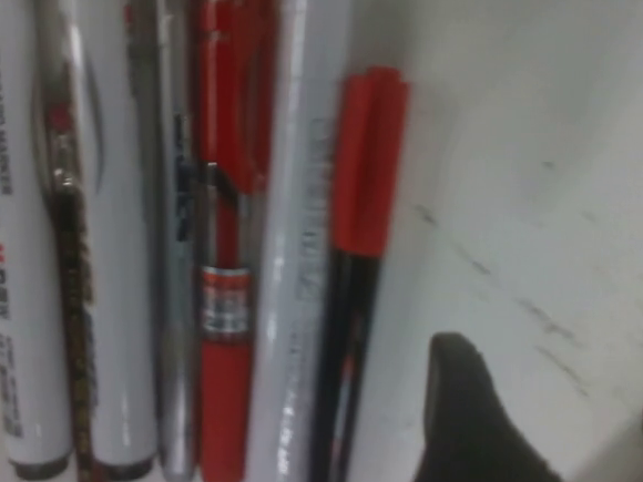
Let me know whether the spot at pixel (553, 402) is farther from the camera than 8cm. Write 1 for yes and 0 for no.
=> 1
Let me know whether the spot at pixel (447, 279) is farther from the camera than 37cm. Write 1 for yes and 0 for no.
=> 0
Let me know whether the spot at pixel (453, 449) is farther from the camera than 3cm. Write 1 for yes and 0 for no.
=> 1
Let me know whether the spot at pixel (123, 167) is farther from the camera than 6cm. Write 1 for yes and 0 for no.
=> 1
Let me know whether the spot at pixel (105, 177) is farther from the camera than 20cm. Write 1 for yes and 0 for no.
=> 0
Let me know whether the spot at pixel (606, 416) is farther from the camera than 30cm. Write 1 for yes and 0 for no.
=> 0
